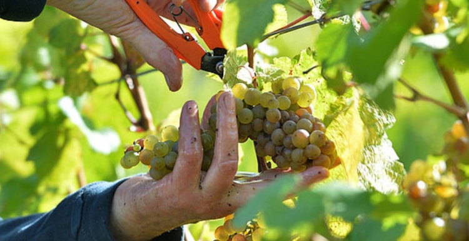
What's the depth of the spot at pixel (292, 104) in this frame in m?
0.886 m.
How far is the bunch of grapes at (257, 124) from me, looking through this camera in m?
0.876 m.
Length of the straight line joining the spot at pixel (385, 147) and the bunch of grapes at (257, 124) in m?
0.107 m.
